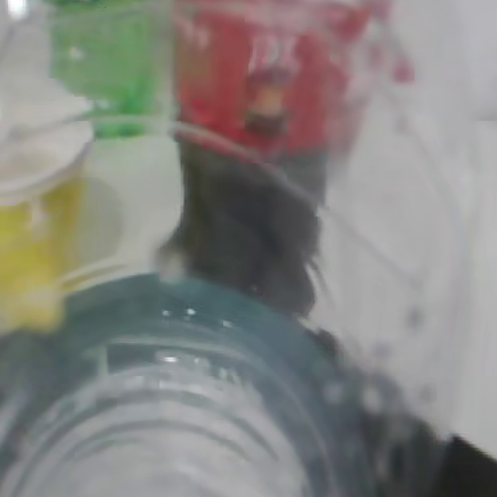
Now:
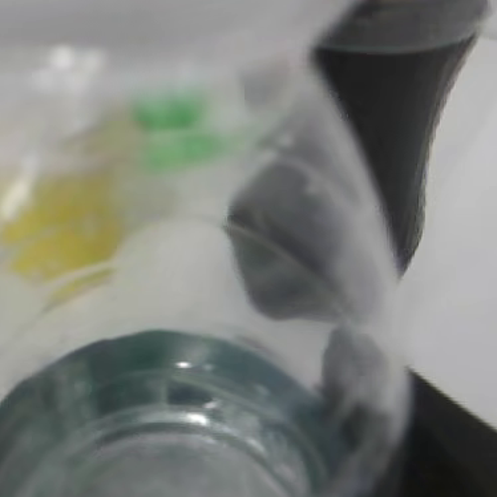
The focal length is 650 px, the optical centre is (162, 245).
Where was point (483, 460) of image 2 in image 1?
on the gripper
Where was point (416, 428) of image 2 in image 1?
on the gripper
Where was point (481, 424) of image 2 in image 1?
on the gripper
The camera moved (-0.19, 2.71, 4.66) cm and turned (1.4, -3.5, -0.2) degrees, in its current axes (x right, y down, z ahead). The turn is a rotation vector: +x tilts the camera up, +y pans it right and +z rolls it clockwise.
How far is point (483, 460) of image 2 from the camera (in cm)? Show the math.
Same point in image 1: it moves with the camera, so can't triangulate
Estimated depth ≈ 7.6 cm
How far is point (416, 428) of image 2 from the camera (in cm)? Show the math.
Same point in image 1: it moves with the camera, so can't triangulate
Estimated depth ≈ 8.4 cm
